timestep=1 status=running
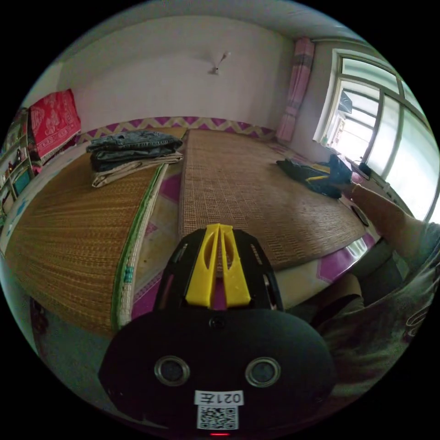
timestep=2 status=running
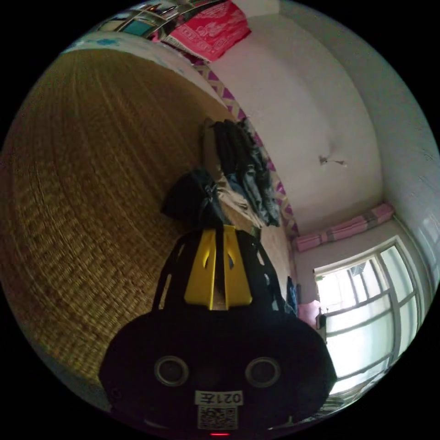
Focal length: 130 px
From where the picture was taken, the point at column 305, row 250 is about 204 cm away.
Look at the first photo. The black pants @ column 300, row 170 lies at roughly 67 cm from the camera.
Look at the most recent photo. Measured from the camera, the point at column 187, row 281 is 7 cm away.
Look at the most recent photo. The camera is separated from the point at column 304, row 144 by 147 cm.
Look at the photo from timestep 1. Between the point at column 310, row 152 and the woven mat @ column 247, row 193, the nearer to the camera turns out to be the woven mat @ column 247, row 193.
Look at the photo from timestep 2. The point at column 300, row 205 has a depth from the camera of 204 cm.
